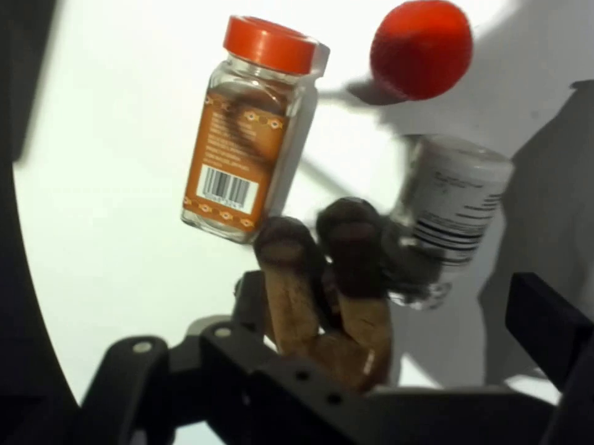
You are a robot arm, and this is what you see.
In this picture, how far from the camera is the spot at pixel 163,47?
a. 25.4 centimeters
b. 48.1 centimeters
a. 25.4 centimeters
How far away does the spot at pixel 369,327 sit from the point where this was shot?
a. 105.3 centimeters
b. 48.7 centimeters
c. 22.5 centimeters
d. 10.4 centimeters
c. 22.5 centimeters
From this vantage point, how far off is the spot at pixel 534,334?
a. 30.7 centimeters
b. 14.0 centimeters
b. 14.0 centimeters
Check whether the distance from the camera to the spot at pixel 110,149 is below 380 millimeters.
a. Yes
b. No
a. Yes
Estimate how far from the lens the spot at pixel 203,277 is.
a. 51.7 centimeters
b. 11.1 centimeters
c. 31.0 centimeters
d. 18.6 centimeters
c. 31.0 centimeters
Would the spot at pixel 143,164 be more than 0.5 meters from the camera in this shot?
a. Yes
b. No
b. No
